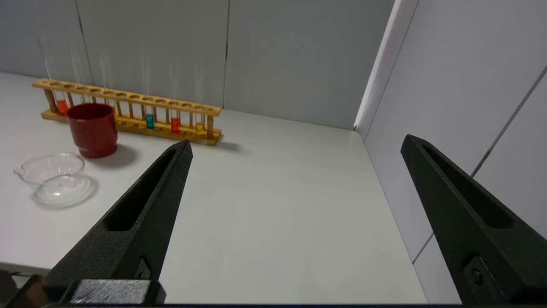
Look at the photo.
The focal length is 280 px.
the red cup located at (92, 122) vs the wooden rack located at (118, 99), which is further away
the wooden rack
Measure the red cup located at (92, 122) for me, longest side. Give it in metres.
about 0.113 metres
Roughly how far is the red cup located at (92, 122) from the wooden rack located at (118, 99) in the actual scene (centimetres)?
about 11.9 centimetres
